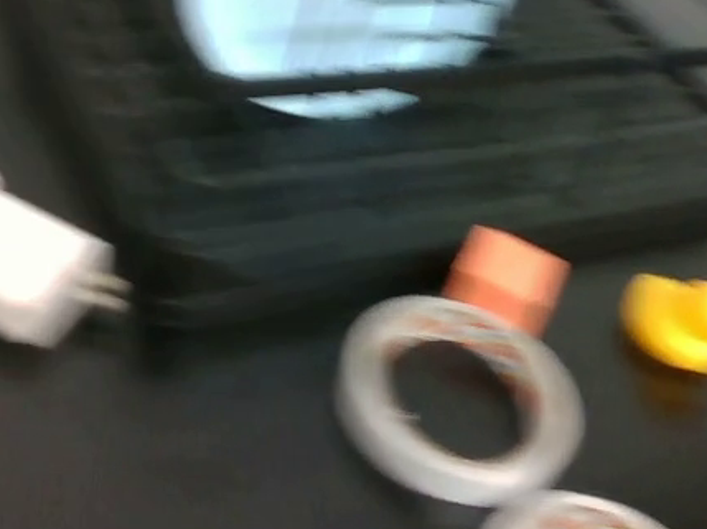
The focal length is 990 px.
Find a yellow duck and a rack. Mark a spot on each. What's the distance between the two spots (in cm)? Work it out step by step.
Yellow duck: at (699, 325), depth: about 50.5 cm
Rack: at (585, 142), depth: about 64.4 cm
Offset across the image: about 10.6 cm
Depth offset = 64.4 - 50.5 = 13.9 cm
Distance = sqrt(offset across the image^2 + depth offset^2) = sqrt(10.6^2 + 13.9^2) = 17.5 cm
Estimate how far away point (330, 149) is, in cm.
56.4
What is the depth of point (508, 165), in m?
0.602
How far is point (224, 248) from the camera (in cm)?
46.9
